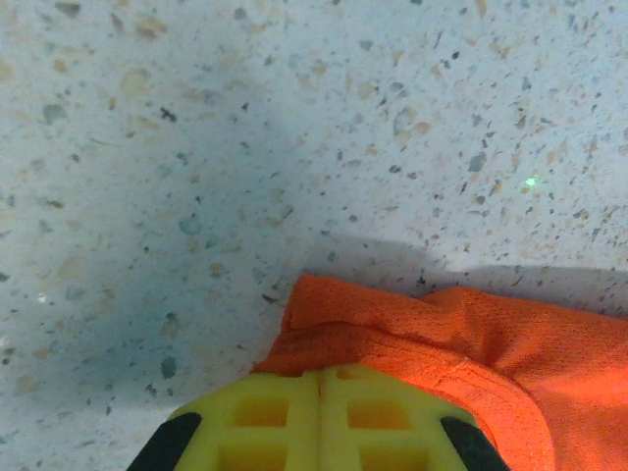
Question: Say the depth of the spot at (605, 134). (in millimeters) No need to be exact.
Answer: 101

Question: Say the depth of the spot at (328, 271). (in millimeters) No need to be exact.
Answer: 88

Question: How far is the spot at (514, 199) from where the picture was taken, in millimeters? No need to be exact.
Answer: 99

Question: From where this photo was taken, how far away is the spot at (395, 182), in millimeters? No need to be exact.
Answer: 85

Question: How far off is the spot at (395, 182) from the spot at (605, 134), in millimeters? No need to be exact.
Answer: 64

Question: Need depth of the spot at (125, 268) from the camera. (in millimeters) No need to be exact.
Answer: 73

